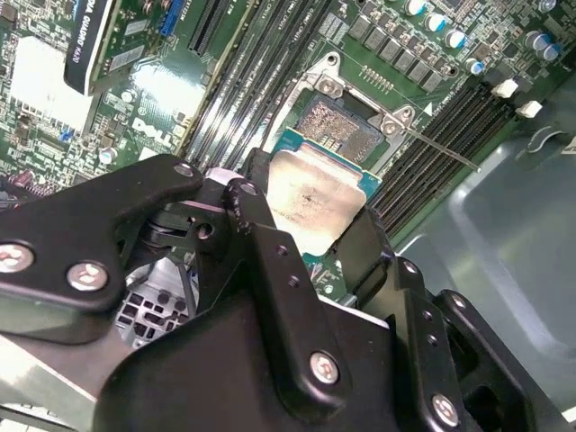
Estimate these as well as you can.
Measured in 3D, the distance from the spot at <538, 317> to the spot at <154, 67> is 0.238 metres.
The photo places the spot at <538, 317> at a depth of 0.159 metres.
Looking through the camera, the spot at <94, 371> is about 0.056 metres away.
